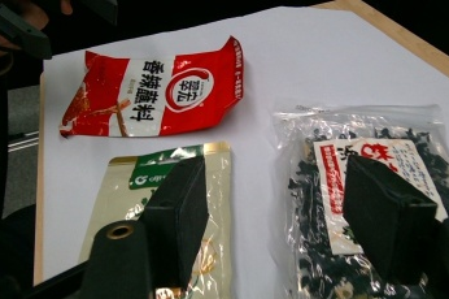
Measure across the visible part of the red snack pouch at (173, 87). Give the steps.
Actual size ≈ 20.2 cm
Opposite edges: (72, 98), (241, 81)
Size in pixels = sqrt((241 - 72)^2 + (98 - 81)^2) = 170 px
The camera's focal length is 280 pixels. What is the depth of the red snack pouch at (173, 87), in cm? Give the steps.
Distance from the camera = focal length * actual size / size in pixels = 280 * 20.2 / 170 = 33.3 cm
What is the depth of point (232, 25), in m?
0.474
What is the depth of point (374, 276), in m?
0.195
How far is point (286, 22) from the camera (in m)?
0.480
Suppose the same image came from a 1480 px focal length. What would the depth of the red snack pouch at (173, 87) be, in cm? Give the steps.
Distance from the camera = focal length * actual size / size in pixels = 1480 * 20.2 / 170 = 175.9 cm
